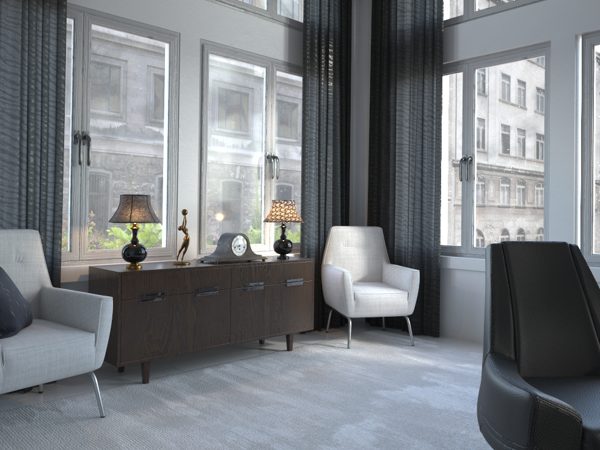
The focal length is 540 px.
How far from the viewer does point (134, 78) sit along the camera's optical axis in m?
3.31

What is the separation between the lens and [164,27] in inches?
134

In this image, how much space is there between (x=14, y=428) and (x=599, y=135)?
11.7 ft

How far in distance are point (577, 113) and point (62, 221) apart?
3.22 meters

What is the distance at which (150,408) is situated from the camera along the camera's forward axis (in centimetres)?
253

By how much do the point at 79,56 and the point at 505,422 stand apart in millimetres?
2814

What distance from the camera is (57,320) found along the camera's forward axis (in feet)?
8.46

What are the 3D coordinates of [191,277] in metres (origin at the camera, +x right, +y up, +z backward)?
(-0.61, -0.29, -3.03)

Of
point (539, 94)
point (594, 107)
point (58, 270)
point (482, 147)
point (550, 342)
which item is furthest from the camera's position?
point (482, 147)

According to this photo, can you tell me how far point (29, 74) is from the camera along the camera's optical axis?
8.93 feet

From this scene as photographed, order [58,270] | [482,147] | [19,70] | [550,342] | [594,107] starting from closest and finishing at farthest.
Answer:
[550,342]
[19,70]
[58,270]
[594,107]
[482,147]

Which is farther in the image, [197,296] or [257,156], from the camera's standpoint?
[257,156]

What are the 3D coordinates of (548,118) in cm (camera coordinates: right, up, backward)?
(166, 71, -359)

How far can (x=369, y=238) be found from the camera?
4.27m

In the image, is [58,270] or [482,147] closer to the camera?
[58,270]

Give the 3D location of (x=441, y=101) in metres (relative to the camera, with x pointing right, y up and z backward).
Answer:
(1.06, 0.92, -4.03)

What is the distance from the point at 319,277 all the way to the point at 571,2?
2552mm

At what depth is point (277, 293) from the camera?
3477mm

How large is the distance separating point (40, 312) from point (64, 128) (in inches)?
38.2

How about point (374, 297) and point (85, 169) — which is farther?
point (374, 297)

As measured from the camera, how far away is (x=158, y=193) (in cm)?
345

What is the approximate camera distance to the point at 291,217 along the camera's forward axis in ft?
11.7

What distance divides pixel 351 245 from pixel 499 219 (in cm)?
110
